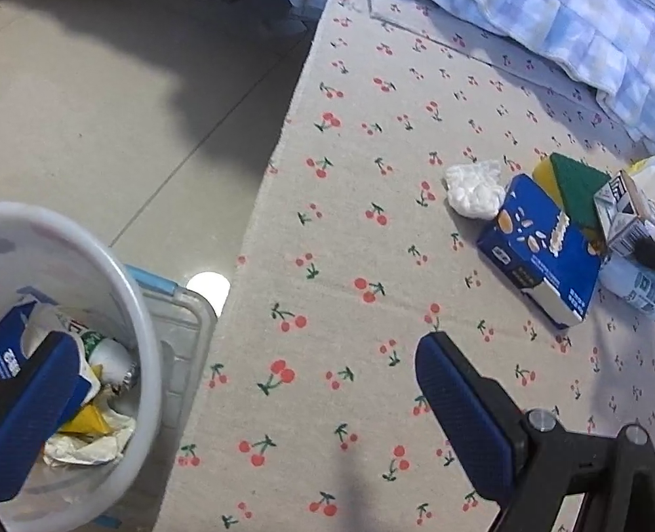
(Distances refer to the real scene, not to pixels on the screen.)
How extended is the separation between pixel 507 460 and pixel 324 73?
259 millimetres

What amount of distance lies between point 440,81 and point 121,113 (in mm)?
501

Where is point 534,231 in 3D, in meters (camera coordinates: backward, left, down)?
(-0.230, -0.132, -0.018)

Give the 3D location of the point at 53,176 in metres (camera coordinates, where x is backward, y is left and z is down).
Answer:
(-0.479, 0.396, -0.125)

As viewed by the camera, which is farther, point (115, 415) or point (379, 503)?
point (115, 415)

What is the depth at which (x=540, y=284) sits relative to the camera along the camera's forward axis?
0.224 metres

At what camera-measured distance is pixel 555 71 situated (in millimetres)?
340

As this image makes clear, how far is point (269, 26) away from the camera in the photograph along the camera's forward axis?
27.95 inches

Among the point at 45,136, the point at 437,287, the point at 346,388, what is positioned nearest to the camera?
the point at 346,388

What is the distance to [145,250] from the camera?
489 millimetres

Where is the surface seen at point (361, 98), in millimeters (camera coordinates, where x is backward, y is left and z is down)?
(-261, -27, -113)

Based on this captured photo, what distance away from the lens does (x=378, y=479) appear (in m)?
0.177

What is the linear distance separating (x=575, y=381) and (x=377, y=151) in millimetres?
209

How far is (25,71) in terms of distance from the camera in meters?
0.522

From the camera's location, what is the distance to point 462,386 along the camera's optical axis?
0.299ft

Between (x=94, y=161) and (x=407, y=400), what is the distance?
0.541 meters

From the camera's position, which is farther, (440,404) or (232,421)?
(232,421)

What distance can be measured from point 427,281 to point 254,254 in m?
0.097

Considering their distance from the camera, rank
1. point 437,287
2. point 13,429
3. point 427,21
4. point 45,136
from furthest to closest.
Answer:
point 45,136, point 427,21, point 437,287, point 13,429

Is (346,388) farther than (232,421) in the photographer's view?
Yes

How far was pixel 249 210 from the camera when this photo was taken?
553 mm

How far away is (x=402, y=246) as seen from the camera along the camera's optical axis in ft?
0.742

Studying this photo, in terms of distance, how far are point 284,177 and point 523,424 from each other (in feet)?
0.589
